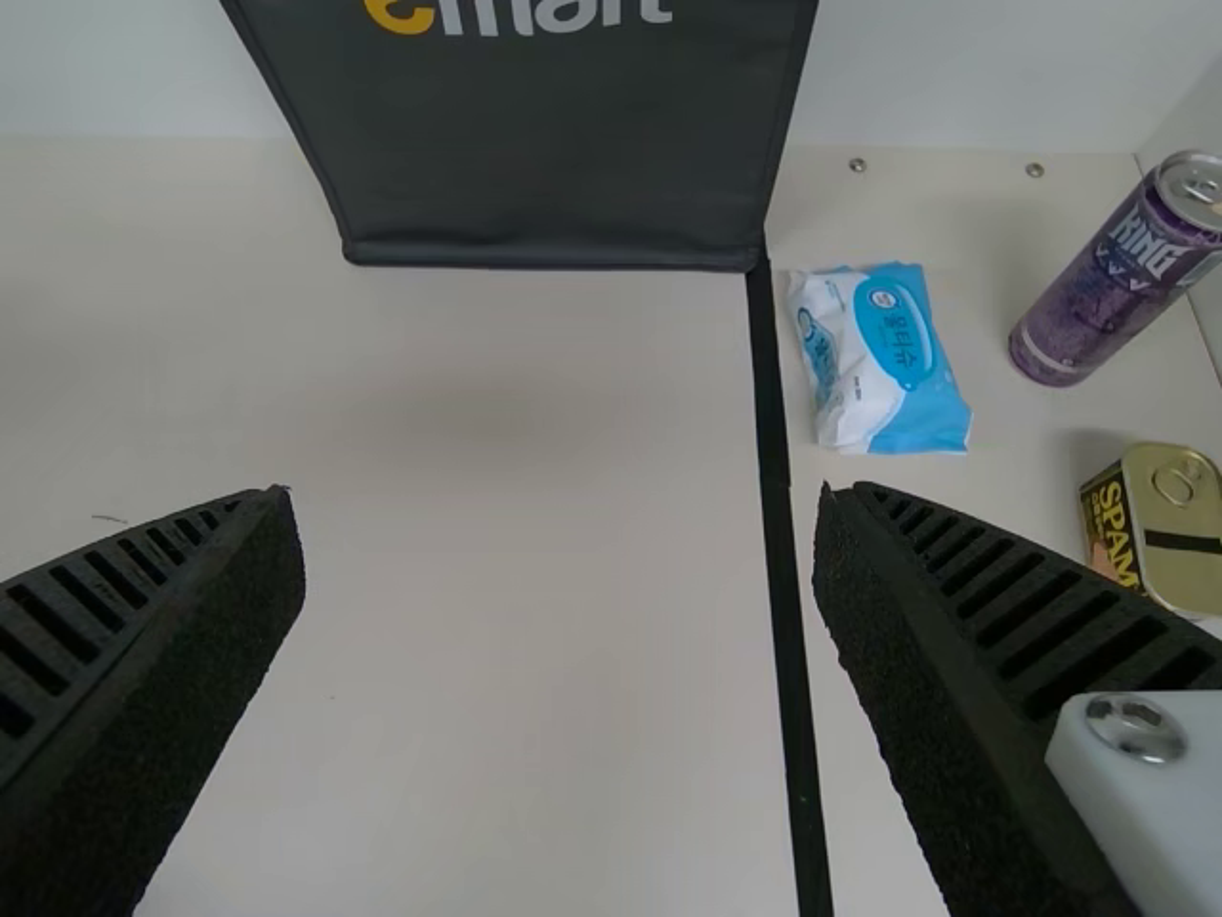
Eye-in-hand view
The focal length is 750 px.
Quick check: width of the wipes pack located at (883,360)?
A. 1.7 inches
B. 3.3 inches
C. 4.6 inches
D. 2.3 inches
B
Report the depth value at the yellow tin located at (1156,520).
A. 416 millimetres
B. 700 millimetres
A
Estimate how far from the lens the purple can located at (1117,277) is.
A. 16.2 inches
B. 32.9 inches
A
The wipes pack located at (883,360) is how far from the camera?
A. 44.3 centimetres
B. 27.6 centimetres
A
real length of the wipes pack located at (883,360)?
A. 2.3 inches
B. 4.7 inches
B
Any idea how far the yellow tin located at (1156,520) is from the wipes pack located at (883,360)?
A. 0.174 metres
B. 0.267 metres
A
